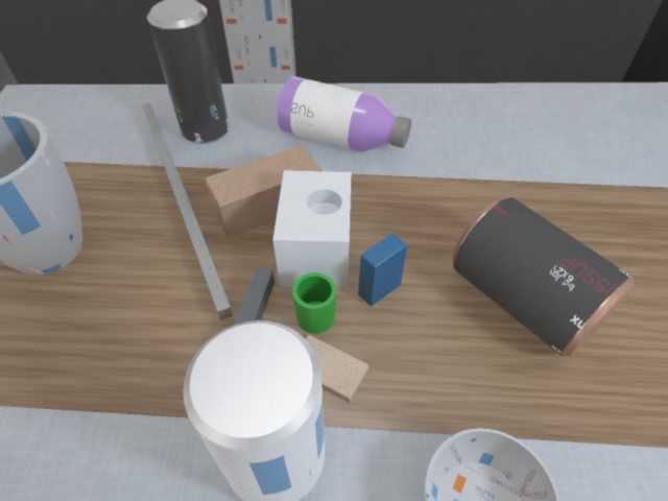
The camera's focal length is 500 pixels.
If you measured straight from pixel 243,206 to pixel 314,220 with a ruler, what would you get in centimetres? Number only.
8.2
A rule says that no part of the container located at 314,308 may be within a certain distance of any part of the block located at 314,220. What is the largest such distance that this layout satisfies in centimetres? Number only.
1.2
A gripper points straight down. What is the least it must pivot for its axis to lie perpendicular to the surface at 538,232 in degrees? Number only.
1
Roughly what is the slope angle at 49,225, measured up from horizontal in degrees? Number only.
83
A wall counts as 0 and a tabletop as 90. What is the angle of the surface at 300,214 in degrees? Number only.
90
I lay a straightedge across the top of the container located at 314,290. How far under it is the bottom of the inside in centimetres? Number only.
3.4
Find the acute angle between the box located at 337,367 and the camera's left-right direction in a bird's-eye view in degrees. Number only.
29
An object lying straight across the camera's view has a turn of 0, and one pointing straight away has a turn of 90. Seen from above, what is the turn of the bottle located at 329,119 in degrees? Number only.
22
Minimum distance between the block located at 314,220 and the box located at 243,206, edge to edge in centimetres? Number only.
0.5
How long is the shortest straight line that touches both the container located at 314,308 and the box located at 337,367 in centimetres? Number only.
0.5
